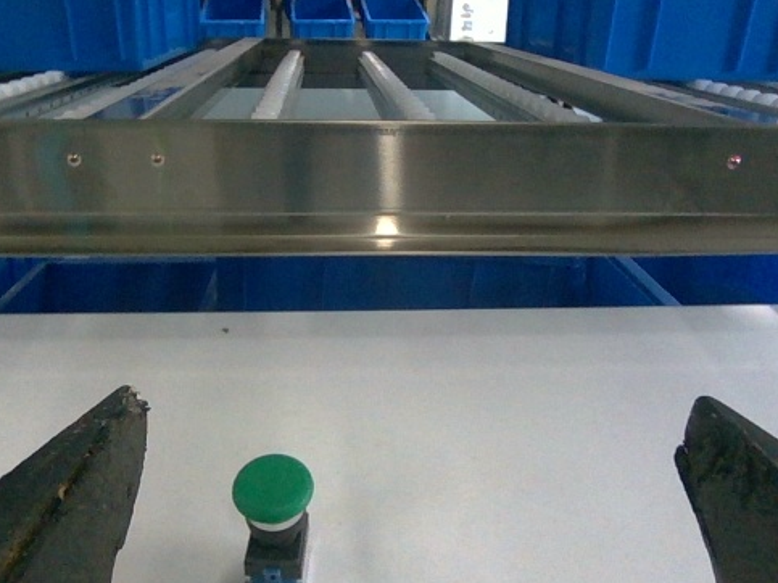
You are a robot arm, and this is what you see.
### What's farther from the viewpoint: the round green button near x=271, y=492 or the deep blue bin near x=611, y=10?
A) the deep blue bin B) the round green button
A) the deep blue bin

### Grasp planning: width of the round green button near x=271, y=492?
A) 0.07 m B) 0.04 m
B) 0.04 m

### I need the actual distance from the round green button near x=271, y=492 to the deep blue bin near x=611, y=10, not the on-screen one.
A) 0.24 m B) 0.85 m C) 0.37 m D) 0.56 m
B) 0.85 m

